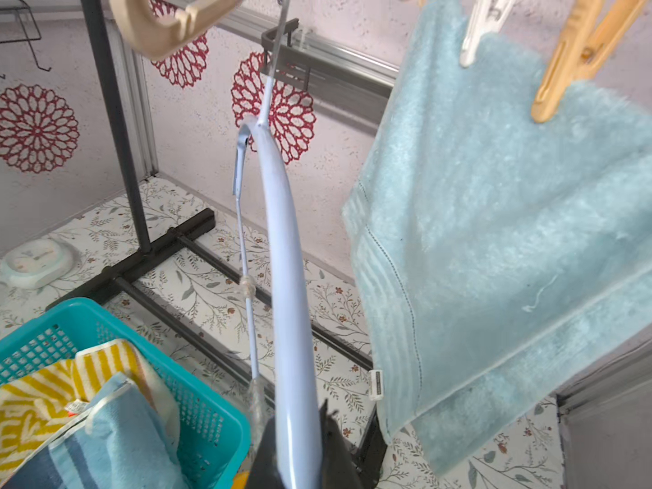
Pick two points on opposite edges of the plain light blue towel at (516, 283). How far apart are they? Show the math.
Actual size ~ 27.7 cm
Edges: (436, 471), (601, 89)
Size in pixels = sqrt((601 - 436)**2 + (471 - 89)**2) = 416 px
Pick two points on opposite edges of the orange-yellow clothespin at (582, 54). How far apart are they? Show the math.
Actual size ~ 2.6 cm
Edges: (559, 38), (600, 67)
Size in pixels = sqrt((600 - 559)**2 + (67 - 38)**2) = 50 px
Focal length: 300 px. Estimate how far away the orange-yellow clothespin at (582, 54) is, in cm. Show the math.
Depth = focal length * actual size / size in pixels = 300 * 2.6 / 50 = 15.6 cm
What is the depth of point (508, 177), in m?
0.197
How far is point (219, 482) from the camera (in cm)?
35.1
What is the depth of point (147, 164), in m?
0.902
